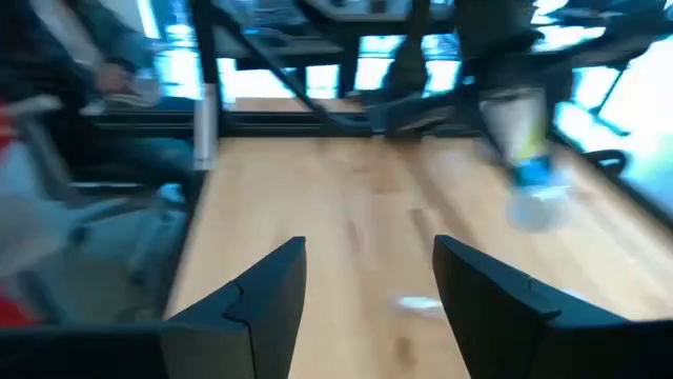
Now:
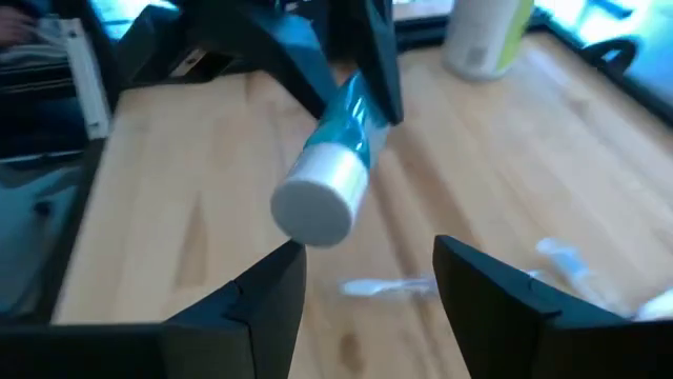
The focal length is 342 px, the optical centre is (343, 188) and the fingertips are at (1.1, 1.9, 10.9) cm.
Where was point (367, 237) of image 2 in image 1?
[413, 264]
